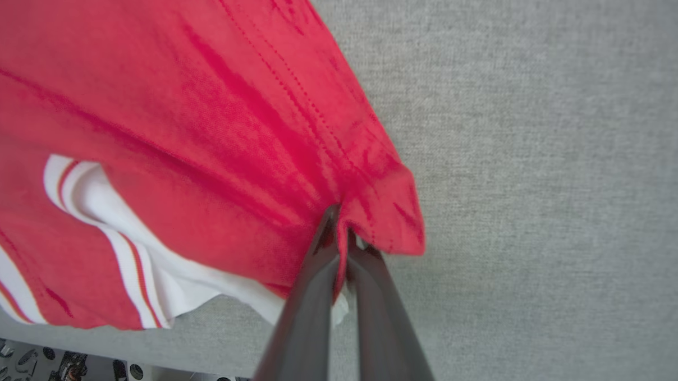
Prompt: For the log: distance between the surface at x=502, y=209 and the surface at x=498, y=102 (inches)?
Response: 1.7 inches

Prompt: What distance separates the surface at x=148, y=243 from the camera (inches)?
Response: 4.6 inches

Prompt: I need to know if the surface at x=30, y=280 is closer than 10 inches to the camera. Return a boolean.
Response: true

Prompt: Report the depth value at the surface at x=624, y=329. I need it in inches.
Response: 5.0 inches

